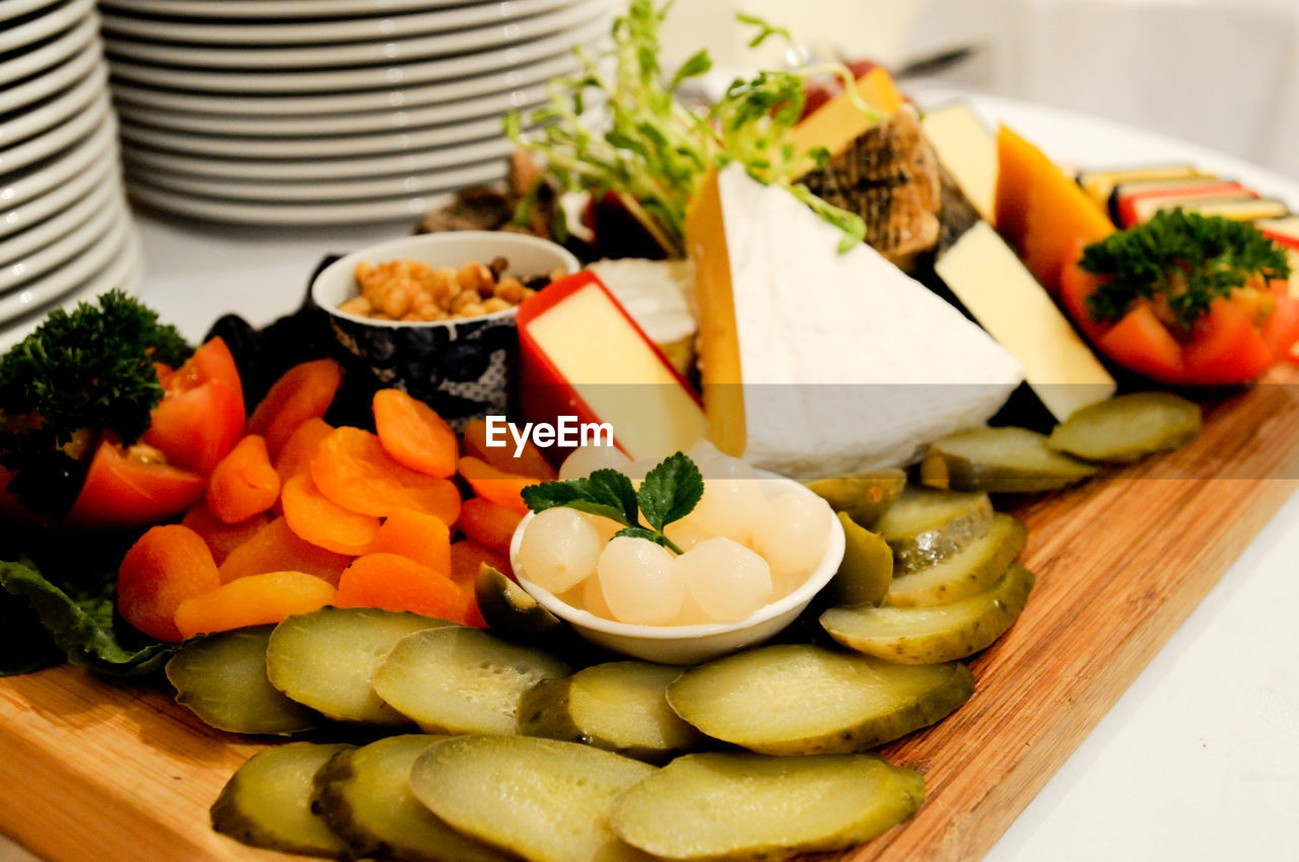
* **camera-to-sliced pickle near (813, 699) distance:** 39.8 centimeters
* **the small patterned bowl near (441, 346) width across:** 8.1 centimeters
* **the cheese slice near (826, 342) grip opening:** 7.8 centimeters
